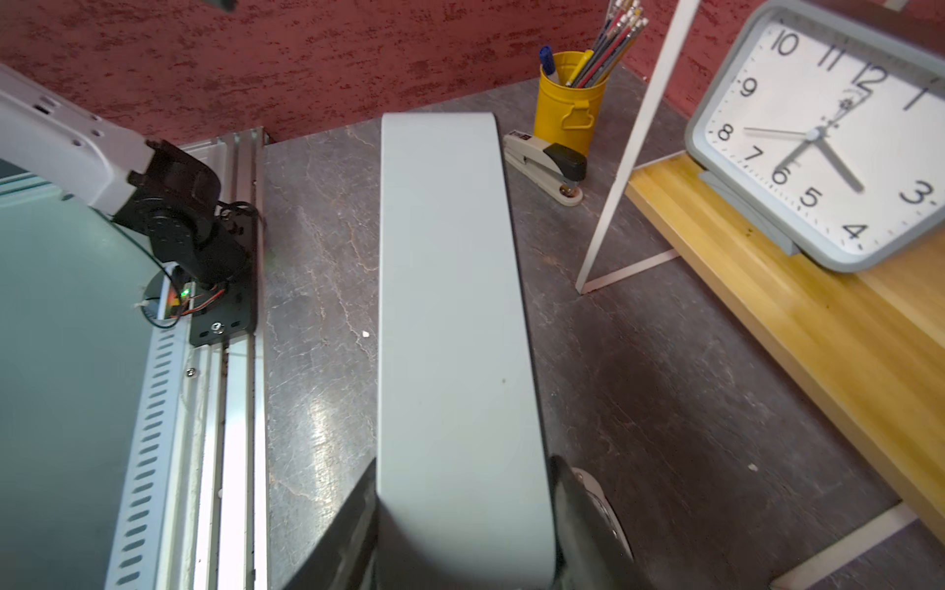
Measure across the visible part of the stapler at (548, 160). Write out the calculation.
Actual size ≈ 6.2 cm
Endpoints: (533, 180), (561, 144)
Apparent size = √((561 − 533)² + (180 − 144)²) = 46 px
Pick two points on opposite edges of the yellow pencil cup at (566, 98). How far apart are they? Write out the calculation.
Actual size ≈ 8.4 cm
Endpoints: (539, 92), (599, 107)
Apparent size = √((599 − 539)² + (107 − 92)²) = 62 px
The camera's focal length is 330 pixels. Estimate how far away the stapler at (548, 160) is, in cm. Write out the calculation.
Depth = focal length × actual size / apparent size = 330 × 6.2 / 46 = 44.5 cm
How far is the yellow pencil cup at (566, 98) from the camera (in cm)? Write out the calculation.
Depth = focal length × actual size / apparent size = 330 × 8.4 / 62 = 44.7 cm
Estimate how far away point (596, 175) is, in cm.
51.0
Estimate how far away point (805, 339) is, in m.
0.19
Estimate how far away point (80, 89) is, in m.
0.49
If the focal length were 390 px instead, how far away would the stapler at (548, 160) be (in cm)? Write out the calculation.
Depth = focal length × actual size / apparent size = 390 × 6.2 / 46 = 52.6 cm
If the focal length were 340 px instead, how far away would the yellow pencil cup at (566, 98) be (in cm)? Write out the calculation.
Depth = focal length × actual size / apparent size = 340 × 8.4 / 62 = 46.1 cm
